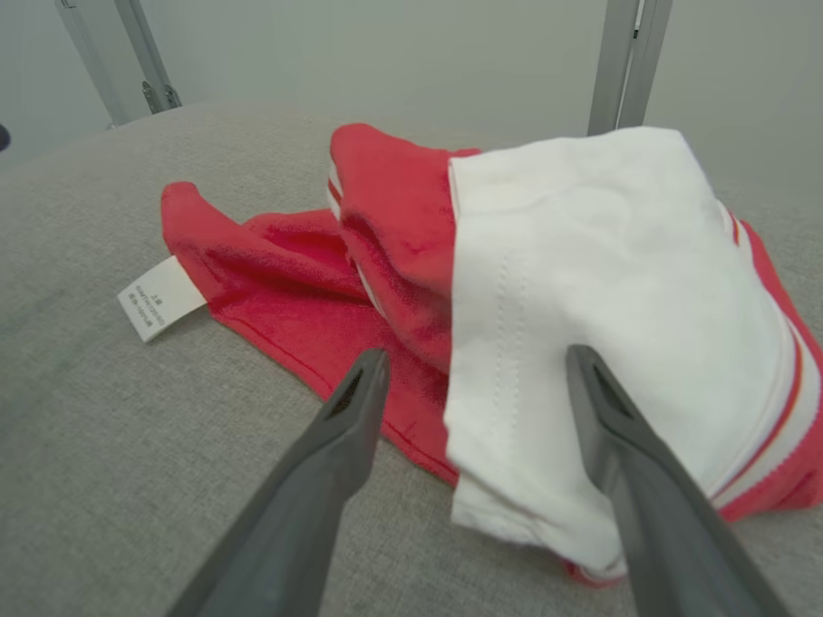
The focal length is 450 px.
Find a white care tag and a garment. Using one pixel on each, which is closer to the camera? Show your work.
White care tag: at (159, 297), depth: about 19.5 cm
Garment: at (607, 265), depth: about 10.9 cm
Comparison: 10.9 < 19.5
Closer: garment
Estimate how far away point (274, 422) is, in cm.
16.3
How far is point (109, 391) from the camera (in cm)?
17.9
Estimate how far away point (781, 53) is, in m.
0.480
